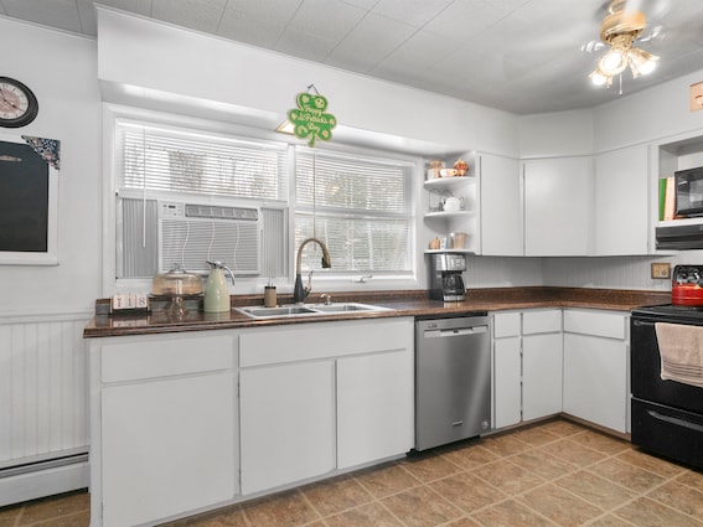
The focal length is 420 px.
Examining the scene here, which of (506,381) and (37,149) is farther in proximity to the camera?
(506,381)

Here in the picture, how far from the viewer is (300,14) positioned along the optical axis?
86.1 inches

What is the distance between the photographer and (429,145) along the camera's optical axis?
3.19 m

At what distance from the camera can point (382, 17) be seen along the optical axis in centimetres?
222

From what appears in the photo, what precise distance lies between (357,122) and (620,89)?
6.31ft

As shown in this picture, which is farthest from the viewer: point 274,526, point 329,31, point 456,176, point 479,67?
point 456,176

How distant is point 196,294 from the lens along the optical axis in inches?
96.3

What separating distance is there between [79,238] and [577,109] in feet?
12.1

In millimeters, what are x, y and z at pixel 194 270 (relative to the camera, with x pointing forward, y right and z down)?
(2656, -981, 46)

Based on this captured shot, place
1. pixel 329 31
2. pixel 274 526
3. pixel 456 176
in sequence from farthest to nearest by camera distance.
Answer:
pixel 456 176, pixel 329 31, pixel 274 526

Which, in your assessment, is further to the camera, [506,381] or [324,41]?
[506,381]

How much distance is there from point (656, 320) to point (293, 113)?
256 cm

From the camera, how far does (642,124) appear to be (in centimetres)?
310

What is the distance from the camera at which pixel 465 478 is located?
2382 millimetres

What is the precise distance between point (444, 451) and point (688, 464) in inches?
55.0

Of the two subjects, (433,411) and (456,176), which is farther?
(456,176)

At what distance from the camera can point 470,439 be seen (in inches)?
114

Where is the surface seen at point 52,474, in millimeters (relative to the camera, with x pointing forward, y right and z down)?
(2232, -1562, 1101)

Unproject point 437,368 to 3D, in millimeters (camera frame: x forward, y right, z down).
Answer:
(2658, 536, 660)

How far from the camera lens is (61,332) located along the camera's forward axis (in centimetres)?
230

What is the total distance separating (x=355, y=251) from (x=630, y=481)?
2200mm

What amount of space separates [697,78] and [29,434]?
454cm

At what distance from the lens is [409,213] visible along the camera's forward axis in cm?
350
